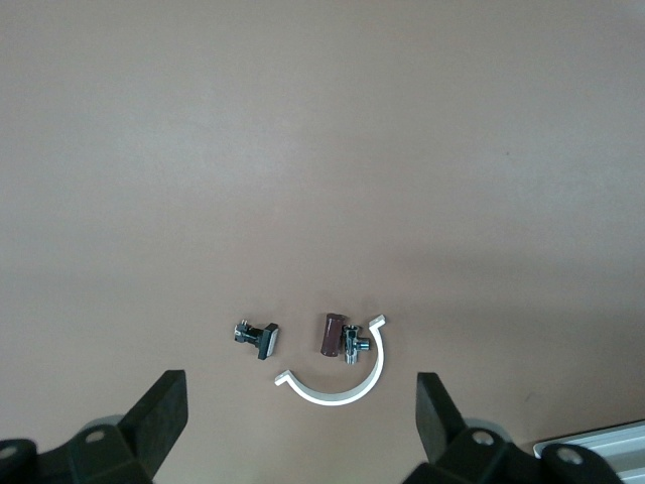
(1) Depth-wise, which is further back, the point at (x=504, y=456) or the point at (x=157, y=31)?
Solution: The point at (x=157, y=31) is further away.
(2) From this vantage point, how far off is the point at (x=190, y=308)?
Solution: 62.4 cm.
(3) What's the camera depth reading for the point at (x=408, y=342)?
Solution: Somewhere near 61.6 cm.
